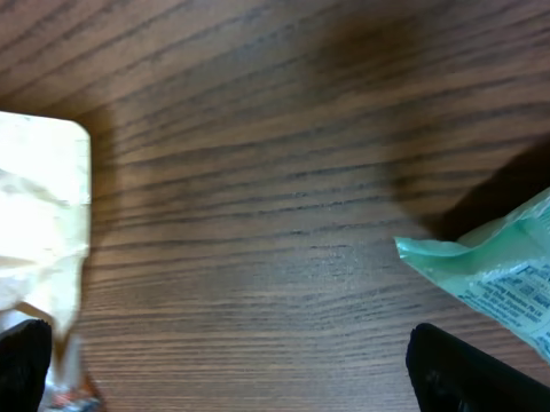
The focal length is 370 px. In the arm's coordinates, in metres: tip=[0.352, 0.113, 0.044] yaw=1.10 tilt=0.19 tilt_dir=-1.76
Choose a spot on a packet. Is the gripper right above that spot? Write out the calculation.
Packet: at (518, 268)
Going straight down, the gripper lands at: (257, 235)
Gap right in the image ≈ 0.070 m
Gap up in the image ≈ 0.017 m (measured in the arm's xy plane; from this camera angle, the point appears below the landing spot)
Image right, in the arm's axes = (cos(yaw), sin(yaw)) = (cos(1.10), sin(1.10)) = (0.454, 0.891)
Image up, in the arm's axes = (-sin(yaw), cos(yaw)) = (-0.891, 0.454)
Move = gap right * image right + gap up * image up = 0.070 * (0.454, 0.891) + 0.017 * (-0.891, 0.454) = (0.017, 0.070) m
Target = tip + move = (0.352, 0.113) + (0.017, 0.070) = (0.369, 0.183) m
Length of the move = sqrt(0.017^2 + 0.070^2) = 0.072 m
Lined up (within 0.02 m)? 0.072 >= 0.02, so no
